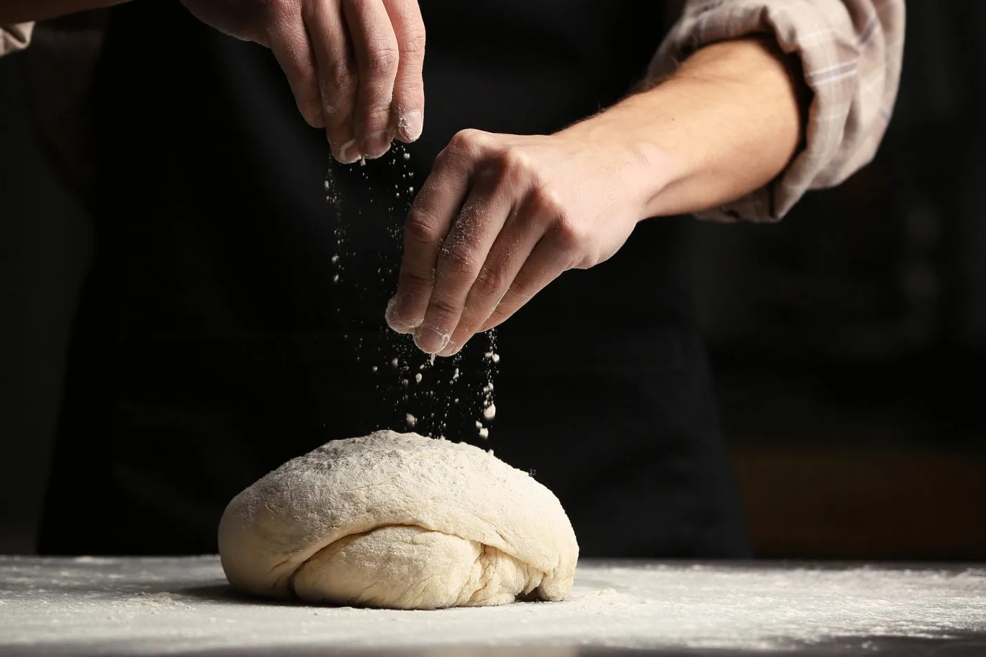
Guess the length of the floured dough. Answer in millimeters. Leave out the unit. 158
